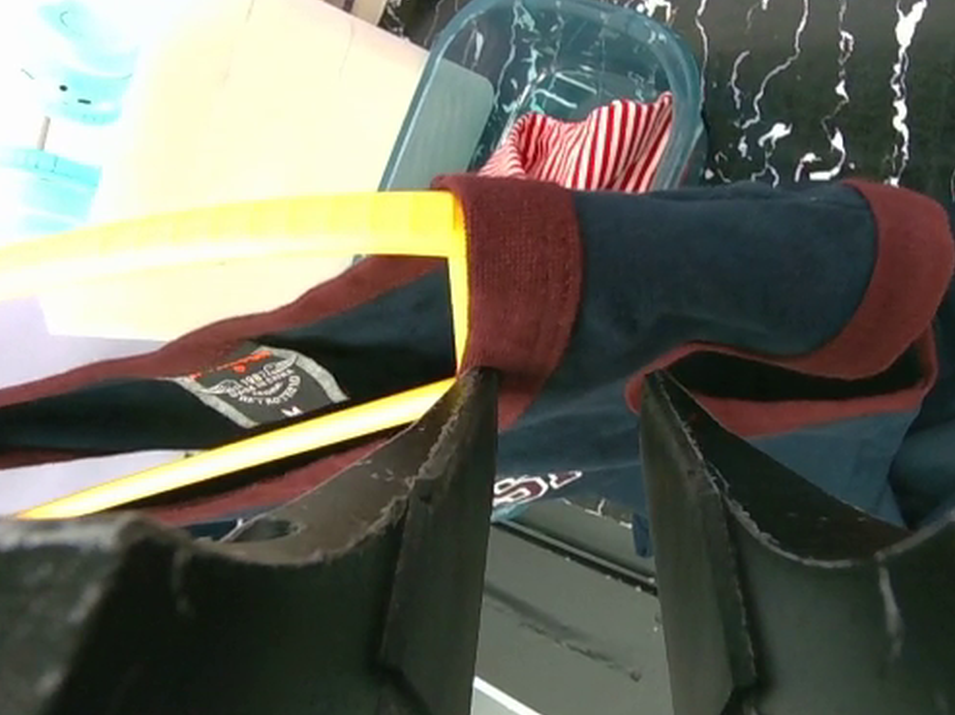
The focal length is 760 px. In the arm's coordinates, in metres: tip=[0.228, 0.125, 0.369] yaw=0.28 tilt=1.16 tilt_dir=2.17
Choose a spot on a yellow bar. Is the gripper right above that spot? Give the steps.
Yellow bar: at (233, 225)
Where the gripper would land: (562, 380)
Offset right in the image ≈ -0.015 m
Offset up in the image ≈ 0.021 m
Image right, in the arm's axes = (cos(yaw), sin(yaw)) = (cos(0.28), sin(0.28)) = (0.961, 0.276)
Image up, in the arm's axes = (-sin(yaw), cos(yaw)) = (-0.276, 0.961)
Move = offset right × image right + offset up × image up = -0.015 × (0.961, 0.276) + 0.021 × (-0.276, 0.961) = (-0.020, 0.016) m
Goal = tip + move = (0.228, 0.125) + (-0.020, 0.016) = (0.208, 0.141) m
Distance to move = √((-0.020)² + 0.016²) = 0.026 m
Lined up (within 0.02 m)? 0.026 ≥ 0.02, so no
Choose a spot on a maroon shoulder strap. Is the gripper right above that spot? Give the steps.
Maroon shoulder strap: at (516, 274)
Where the gripper would land: (562, 380)
Offset right in the image ≈ 0.010 m, after correcting for the viewing angle (in raw pixels, the point is left of the landing spot)
Offset up in the image ≈ 0.017 m
Image right, in the arm's axes = (cos(yaw), sin(yaw)) = (cos(0.28), sin(0.28)) = (0.961, 0.276)
Image up, in the arm's axes = (-sin(yaw), cos(yaw)) = (-0.276, 0.961)
Move = offset right × image right + offset up × image up = 0.010 × (0.961, 0.276) + 0.017 × (-0.276, 0.961) = (0.005, 0.019) m
Goal = tip + move = (0.228, 0.125) + (0.005, 0.019) = (0.233, 0.144) m
Distance to move = √(0.005² + 0.019²) = 0.01965 m
Lined up (within 0.02 m)? 0.01965 < 0.02, so yes
